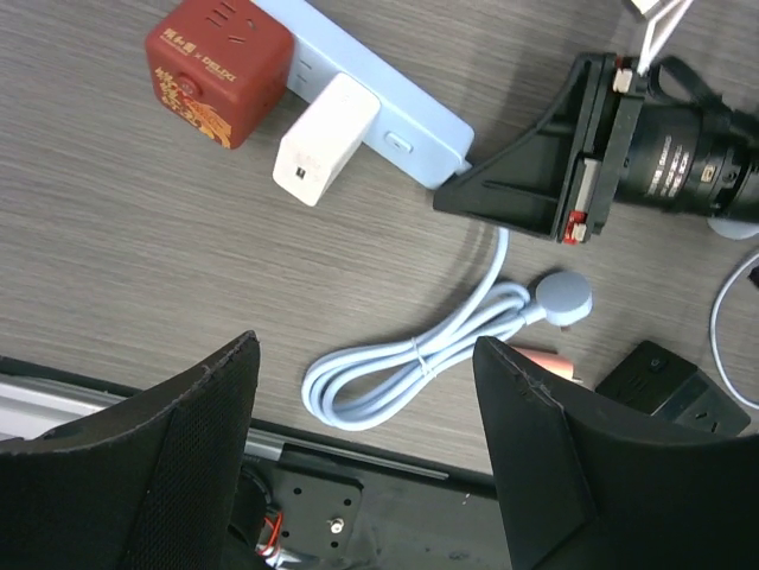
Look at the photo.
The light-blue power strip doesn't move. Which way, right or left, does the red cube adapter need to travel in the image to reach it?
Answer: right
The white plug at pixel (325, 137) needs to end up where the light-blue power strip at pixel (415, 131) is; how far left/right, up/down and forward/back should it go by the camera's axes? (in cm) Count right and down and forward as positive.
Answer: (+5.0, -1.2, +2.7)
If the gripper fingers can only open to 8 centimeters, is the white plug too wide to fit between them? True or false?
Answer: False.
